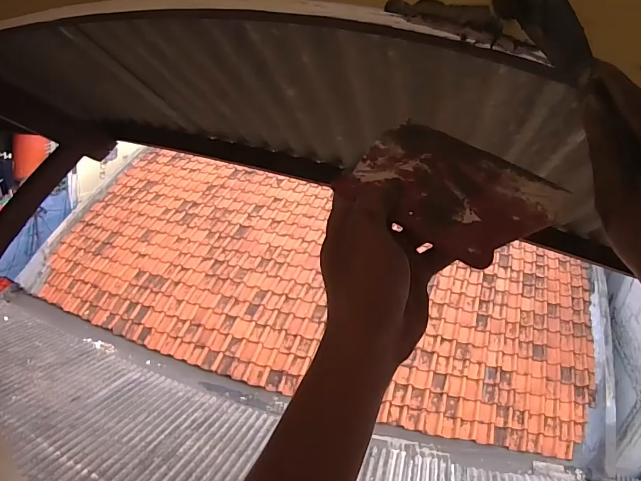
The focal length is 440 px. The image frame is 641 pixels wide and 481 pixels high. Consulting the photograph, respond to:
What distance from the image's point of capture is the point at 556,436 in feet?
11.63

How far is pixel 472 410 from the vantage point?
3.75m

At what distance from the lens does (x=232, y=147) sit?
138.3 centimetres

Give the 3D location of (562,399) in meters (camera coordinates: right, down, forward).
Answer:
(2.491, 1.645, 3.843)

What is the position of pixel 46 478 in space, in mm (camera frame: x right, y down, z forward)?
(-1851, 1383, 2086)

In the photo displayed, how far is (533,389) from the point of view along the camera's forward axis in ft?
13.03

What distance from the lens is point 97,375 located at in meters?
3.60

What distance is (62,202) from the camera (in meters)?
6.78

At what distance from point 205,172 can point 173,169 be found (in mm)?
652

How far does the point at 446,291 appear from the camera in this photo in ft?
15.70

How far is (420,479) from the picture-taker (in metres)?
3.03

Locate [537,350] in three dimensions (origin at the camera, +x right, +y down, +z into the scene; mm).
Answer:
(2350, 1185, 4257)

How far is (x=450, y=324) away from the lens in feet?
14.65
